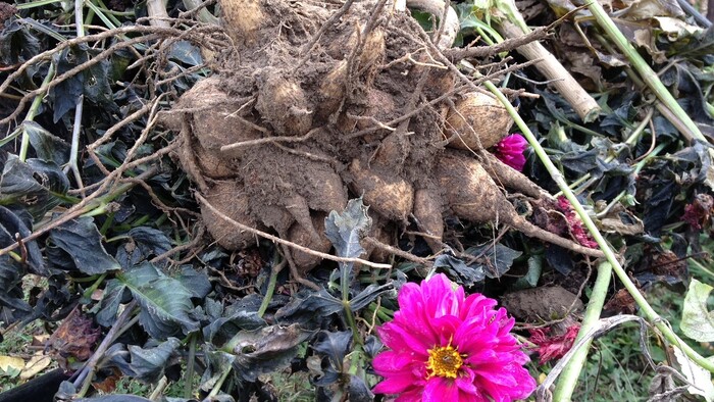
Prompt: Compute the depth of the red dried flower at (575, 223) in camera coordinates.
A. 175.4 centimeters B. 109.7 centimeters C. 42.9 centimeters D. 68.6 centimeters
Response: D.

Prompt: Report the depth value at the dahlia leaf at (348, 229).
A. 58.6 centimeters B. 236.1 centimeters C. 474.0 centimeters D. 117.6 centimeters
Response: A.

Prompt: How far off is the root at (286, 242) from whoever took this picture?
A. 40.4 centimeters B. 58.6 centimeters C. 85.2 centimeters
Response: B.

